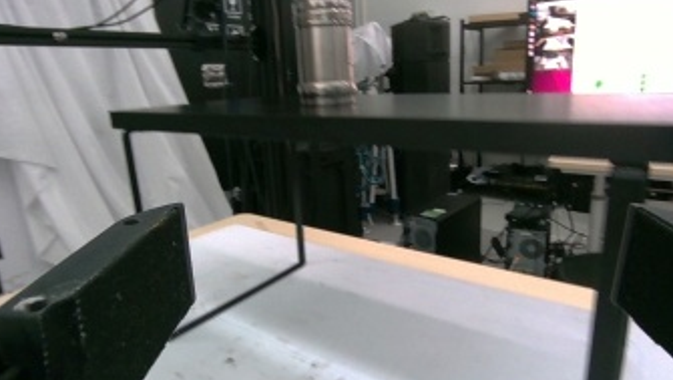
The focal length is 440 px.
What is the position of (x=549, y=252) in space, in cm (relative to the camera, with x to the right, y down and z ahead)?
(81.4, 23.8, 161.7)

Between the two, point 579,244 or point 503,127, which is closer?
point 503,127

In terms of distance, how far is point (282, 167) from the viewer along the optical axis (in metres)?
1.57

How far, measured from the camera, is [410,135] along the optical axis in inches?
8.12

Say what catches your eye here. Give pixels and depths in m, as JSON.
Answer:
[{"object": "black tabletop", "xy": [418, 119], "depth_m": 0.202}, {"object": "cylinder", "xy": [324, 45], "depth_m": 0.303}]

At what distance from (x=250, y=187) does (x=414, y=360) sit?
132.6 cm

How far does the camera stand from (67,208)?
1.66 m

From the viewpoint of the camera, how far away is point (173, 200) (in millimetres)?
1967

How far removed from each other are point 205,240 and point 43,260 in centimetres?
134.9

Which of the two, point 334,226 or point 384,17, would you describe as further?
point 384,17

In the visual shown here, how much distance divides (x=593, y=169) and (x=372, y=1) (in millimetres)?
2867

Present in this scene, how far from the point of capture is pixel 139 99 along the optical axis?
6.067ft

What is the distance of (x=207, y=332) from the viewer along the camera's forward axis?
0.43m

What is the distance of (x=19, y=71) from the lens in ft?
5.06

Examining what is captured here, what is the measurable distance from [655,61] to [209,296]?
1507 mm

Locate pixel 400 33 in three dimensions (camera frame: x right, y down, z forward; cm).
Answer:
(37.0, -89.3, 247.0)

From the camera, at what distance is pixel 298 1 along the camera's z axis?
0.30 m

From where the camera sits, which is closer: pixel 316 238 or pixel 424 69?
pixel 316 238
